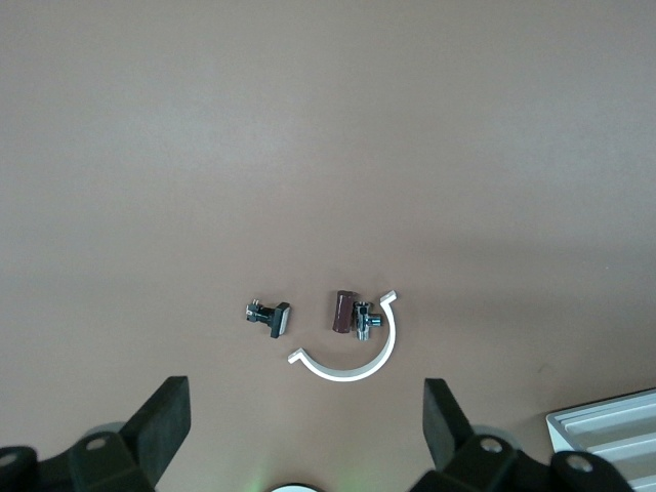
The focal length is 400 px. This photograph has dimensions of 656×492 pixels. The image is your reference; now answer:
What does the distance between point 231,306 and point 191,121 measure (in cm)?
29.2

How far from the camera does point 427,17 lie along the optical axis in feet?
1.808

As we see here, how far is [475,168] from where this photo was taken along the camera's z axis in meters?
0.583

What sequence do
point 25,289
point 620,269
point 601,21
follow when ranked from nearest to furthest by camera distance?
point 601,21 → point 620,269 → point 25,289

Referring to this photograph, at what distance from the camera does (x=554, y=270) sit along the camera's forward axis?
603 mm

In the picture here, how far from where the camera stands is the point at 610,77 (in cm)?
55.3

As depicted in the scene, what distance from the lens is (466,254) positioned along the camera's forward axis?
605 mm

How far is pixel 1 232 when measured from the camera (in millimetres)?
635

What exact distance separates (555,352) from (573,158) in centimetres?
30.0

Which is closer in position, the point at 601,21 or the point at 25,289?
the point at 601,21

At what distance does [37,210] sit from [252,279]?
36.0cm

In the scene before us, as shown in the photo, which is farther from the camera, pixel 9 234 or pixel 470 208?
pixel 9 234

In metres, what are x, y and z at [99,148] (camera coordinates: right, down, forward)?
(-0.355, -0.157, 0.605)

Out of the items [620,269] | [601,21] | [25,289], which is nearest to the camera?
[601,21]

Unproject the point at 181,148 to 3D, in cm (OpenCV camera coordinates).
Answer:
(-22.6, -15.5, 59.9)

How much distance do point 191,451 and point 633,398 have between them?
2.396 feet

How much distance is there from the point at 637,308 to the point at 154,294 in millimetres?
759

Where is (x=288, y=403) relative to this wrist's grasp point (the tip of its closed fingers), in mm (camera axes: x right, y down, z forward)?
(-61, 193, 498)

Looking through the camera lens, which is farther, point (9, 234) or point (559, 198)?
point (9, 234)

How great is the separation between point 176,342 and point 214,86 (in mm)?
409

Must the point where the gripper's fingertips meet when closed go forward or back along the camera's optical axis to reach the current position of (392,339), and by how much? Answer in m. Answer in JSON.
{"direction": "forward", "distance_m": 0.449}

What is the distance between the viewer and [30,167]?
2.017 feet

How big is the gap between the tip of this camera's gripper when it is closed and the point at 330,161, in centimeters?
47.0

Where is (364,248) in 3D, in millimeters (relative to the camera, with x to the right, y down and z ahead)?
(51, -3, 611)

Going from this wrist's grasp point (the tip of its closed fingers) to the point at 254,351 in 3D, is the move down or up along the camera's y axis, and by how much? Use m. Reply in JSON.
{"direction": "down", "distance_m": 0.102}

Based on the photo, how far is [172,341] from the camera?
2.144ft

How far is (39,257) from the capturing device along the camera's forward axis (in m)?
0.640
